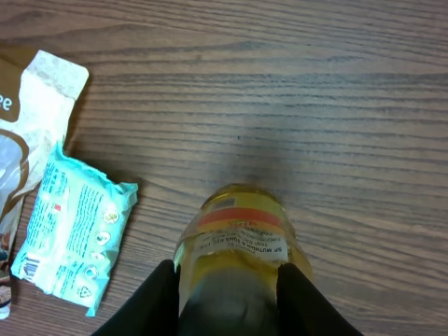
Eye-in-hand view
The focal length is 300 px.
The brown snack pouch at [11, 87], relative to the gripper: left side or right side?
left

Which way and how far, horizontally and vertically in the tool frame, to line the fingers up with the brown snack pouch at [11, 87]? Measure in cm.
left by 17.9cm and up by 3.0cm

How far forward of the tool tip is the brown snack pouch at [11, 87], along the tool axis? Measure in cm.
16.7cm

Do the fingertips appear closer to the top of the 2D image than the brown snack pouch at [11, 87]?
no

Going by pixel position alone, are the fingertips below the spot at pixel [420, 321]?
no

